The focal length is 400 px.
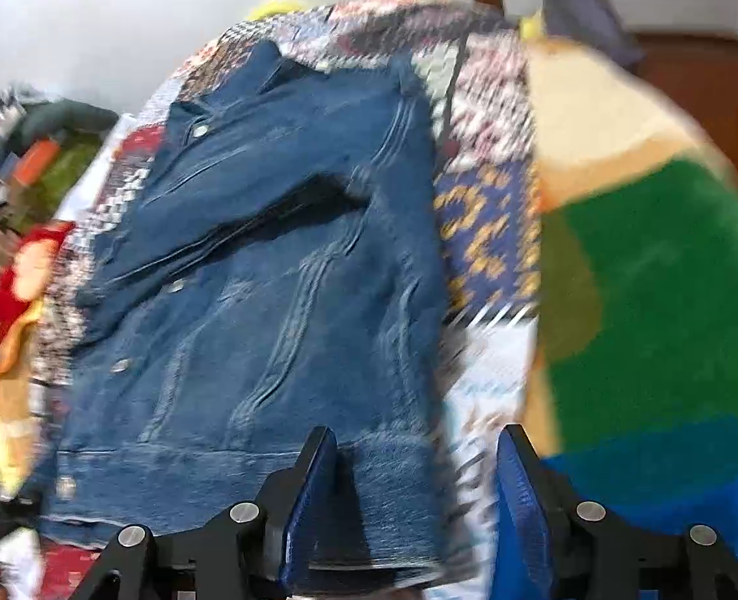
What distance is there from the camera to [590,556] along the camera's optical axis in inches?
2.13

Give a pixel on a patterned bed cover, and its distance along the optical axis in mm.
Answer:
(491, 230), 226 mm

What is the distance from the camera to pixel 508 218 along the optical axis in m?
0.23

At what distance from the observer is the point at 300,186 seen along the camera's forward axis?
0.27 meters

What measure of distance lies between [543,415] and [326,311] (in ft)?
0.39

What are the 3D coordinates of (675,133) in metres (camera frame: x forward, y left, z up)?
(0.195, -0.202, 0.120)

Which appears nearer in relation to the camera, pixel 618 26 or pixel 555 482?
pixel 555 482

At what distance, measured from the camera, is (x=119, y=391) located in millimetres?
221

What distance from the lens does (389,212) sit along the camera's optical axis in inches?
9.36

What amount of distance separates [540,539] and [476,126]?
295 millimetres

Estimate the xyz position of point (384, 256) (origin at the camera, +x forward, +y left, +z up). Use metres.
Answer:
(0.221, -0.008, 0.024)

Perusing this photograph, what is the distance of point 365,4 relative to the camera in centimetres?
62.2

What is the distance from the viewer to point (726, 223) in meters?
0.14

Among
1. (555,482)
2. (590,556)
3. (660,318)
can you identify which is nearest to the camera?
(590,556)

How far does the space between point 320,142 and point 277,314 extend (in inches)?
5.99

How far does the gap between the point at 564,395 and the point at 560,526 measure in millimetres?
94

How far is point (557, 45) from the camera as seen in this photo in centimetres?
32.3

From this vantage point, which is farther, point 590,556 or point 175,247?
point 175,247
